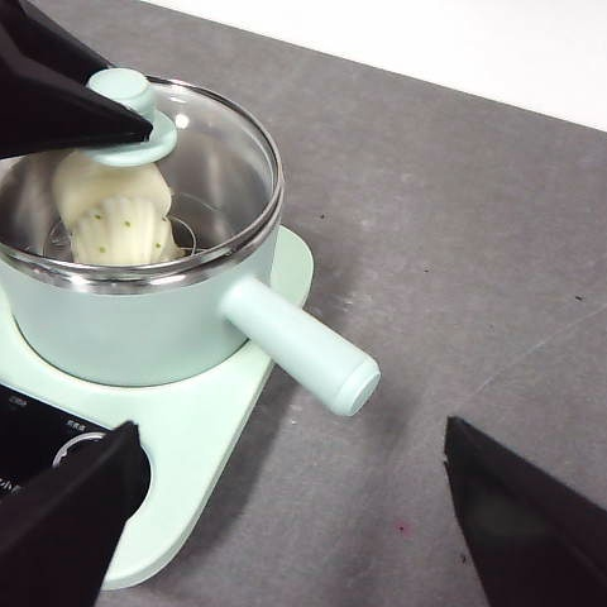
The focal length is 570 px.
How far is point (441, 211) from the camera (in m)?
0.526
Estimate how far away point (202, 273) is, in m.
0.260
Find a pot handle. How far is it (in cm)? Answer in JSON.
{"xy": [316, 357], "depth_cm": 25.9}
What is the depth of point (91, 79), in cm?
26.1
